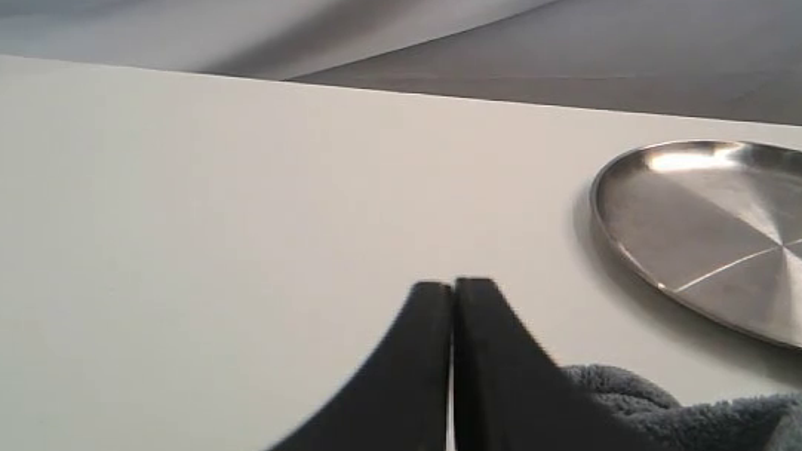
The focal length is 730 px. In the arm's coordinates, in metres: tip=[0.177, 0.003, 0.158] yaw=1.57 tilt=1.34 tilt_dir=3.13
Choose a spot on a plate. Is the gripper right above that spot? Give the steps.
Plate: pixel (762, 239)
Going straight down, the gripper lands: below the image
Offset right in the image ≈ 0.226 m
Offset up in the image ≈ 0.307 m
Image right, in the arm's axes = (cos(yaw), sin(yaw)) = (cos(1.57), sin(1.57)) = (0.001, 1.000)
Image up, in the arm's axes = (-sin(yaw), cos(yaw)) = (-1.000, 0.001)
Move = offset right * image right + offset up * image up = 0.226 * (0.001, 1.000) + 0.307 * (-1.000, 0.001) = (-0.307, 0.226) m
New position = tip + move = (0.177, 0.003) + (-0.307, 0.226) = (-0.130, 0.229) m
Length of the move = sqrt((-0.307)^2 + 0.226^2) = 0.381 m
Lined up (within 0.02 m)? 0.381 >= 0.02, so no
